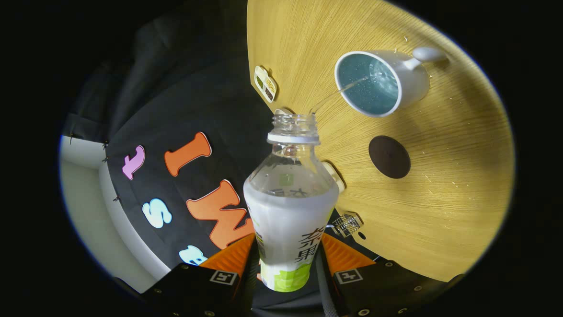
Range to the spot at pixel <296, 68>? 13.2 in
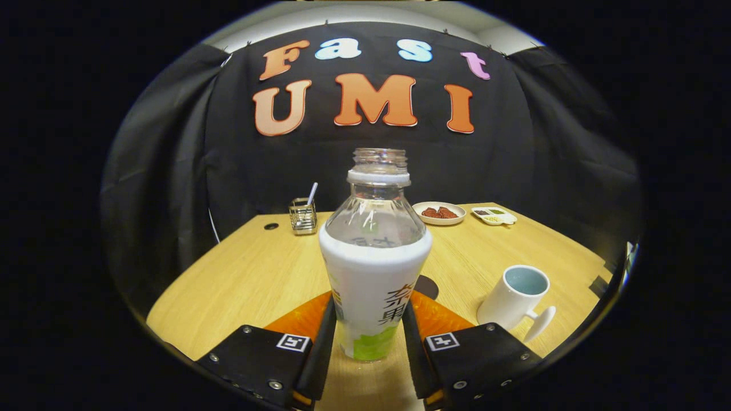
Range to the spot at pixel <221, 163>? 26.3 in
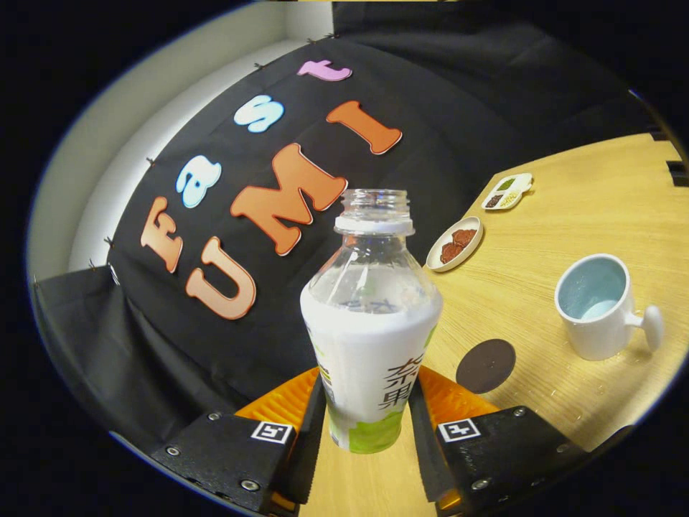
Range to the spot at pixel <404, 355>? 3.2 in
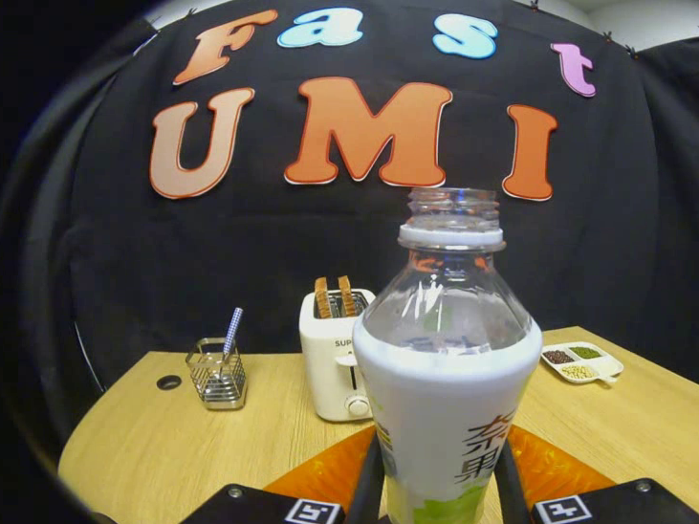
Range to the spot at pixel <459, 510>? 3.7 in
